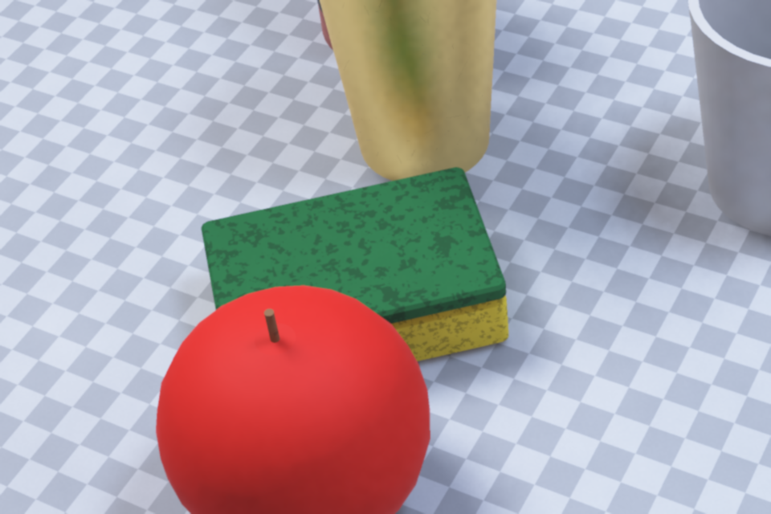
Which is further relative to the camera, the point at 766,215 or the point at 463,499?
the point at 766,215

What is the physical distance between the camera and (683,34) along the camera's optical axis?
556 mm

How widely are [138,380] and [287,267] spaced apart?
5.9 centimetres

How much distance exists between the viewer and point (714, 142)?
0.47 meters

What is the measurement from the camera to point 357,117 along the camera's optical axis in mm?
504

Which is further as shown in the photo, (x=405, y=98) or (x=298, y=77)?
(x=298, y=77)

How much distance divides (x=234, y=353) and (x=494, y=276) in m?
0.10

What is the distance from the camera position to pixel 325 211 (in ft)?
1.55

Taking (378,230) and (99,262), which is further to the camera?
(99,262)

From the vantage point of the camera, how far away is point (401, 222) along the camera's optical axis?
465 millimetres

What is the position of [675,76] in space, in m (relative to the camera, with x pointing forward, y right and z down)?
(0.540, 0.104, -0.065)

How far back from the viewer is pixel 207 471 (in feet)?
1.24

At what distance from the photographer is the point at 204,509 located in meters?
0.38

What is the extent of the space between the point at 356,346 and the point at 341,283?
68mm

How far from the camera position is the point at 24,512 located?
43.6cm

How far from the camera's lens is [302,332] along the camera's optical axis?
0.38 m

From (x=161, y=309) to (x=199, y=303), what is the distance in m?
0.01

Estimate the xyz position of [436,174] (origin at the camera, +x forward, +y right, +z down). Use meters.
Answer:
(0.479, 0.016, -0.026)

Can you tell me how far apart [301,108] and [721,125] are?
0.529 feet

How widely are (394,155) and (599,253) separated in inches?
3.01

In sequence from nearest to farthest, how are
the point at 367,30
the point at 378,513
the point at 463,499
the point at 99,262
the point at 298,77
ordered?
the point at 378,513
the point at 463,499
the point at 367,30
the point at 99,262
the point at 298,77

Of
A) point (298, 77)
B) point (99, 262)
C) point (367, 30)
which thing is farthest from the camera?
point (298, 77)

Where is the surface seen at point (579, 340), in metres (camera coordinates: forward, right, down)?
(0.460, 0.059, 0.025)
